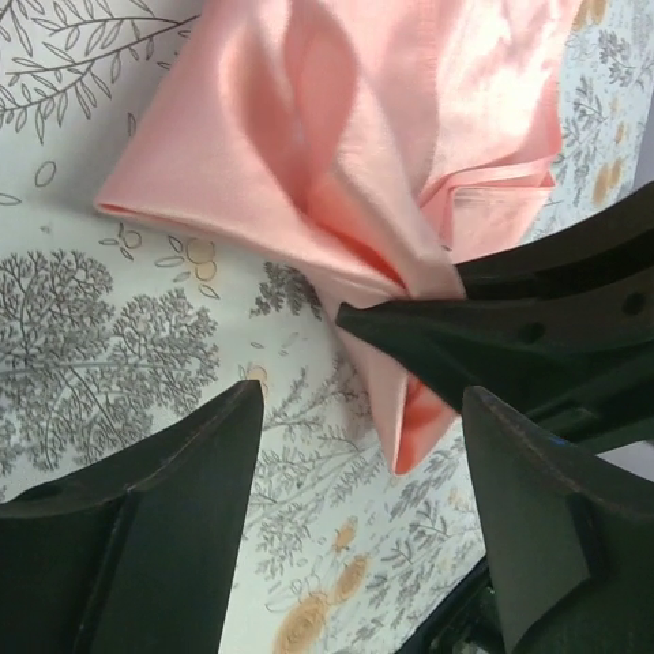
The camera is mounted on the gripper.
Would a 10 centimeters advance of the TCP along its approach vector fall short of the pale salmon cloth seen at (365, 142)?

No.

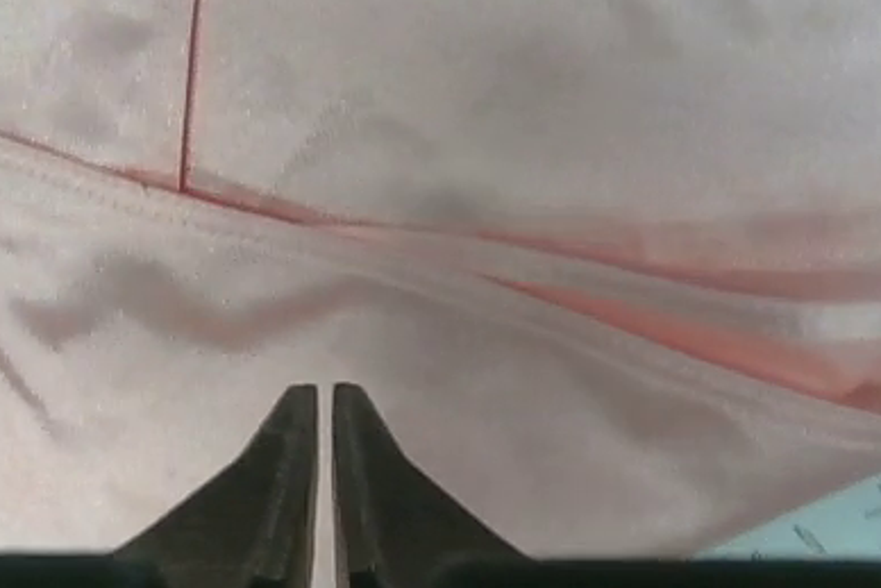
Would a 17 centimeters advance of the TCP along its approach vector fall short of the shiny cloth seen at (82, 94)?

No.

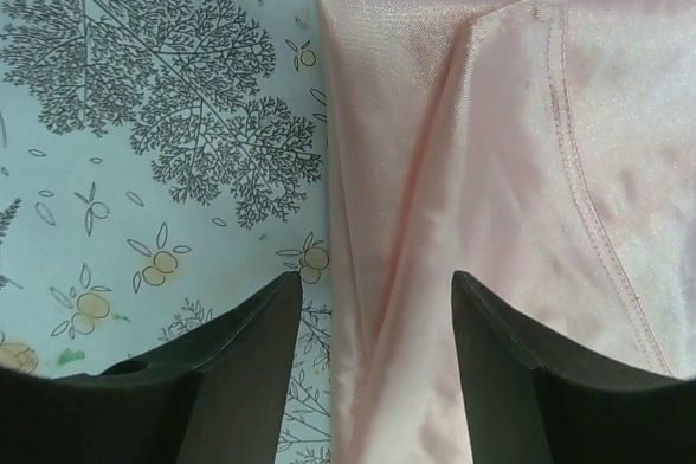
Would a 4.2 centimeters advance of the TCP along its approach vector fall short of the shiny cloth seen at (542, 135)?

Yes.

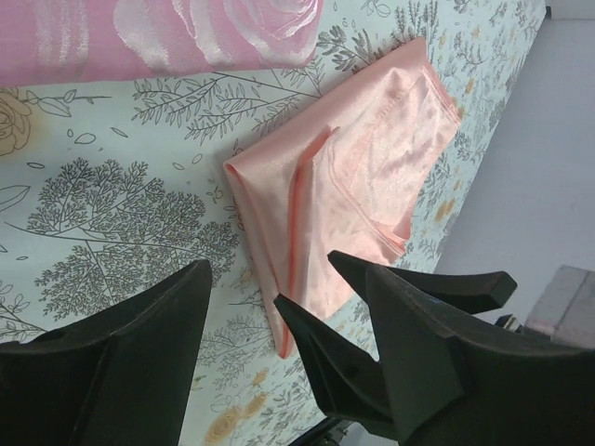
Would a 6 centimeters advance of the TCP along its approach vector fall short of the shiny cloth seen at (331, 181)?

Yes.

